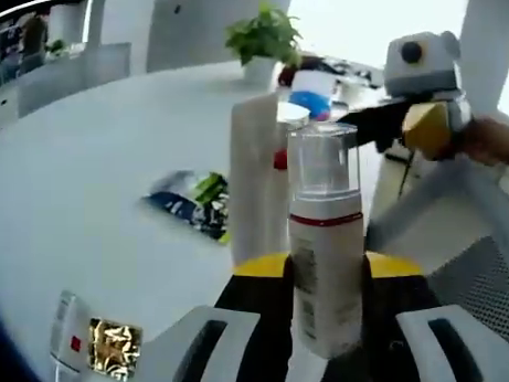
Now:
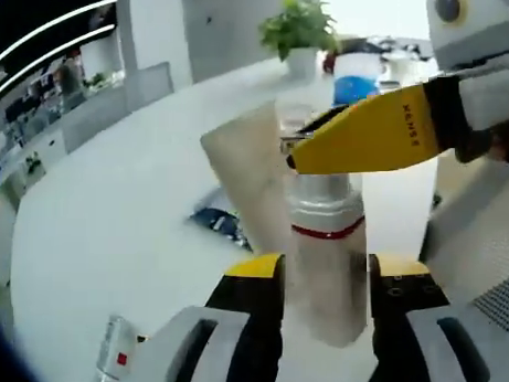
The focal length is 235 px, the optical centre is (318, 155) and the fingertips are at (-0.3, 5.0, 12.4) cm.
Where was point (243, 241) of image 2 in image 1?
[200, 226]
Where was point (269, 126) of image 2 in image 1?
[272, 117]
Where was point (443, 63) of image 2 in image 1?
[393, 91]
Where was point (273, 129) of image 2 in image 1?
[273, 121]
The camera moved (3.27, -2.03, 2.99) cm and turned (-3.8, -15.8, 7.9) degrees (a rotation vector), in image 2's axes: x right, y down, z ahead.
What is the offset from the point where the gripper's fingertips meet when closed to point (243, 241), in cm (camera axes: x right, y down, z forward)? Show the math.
Same point in image 1: (200, 226)
Lens distortion: too large to triangulate
Estimated depth ≈ 26.5 cm
Right of the camera ≈ -9.3 cm
Down from the camera ≈ 10.6 cm
Offset = (right, down, depth) − fingertips = (-9.3, 10.6, 26.5) − (-0.3, 5.0, 12.4) = (-9.0, 5.6, 14.1) cm
Between the fingers? no
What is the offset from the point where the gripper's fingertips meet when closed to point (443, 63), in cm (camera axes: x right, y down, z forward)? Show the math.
Same point in image 1: (393, 91)
Lens distortion: too large to triangulate
Estimated depth ≈ 14.5 cm
Right of the camera ≈ 9.1 cm
Down from the camera ≈ -6.7 cm
Offset = (right, down, depth) − fingertips = (9.1, -6.7, 14.5) − (-0.3, 5.0, 12.4) = (9.4, -11.7, 2.1) cm
Between the fingers? no
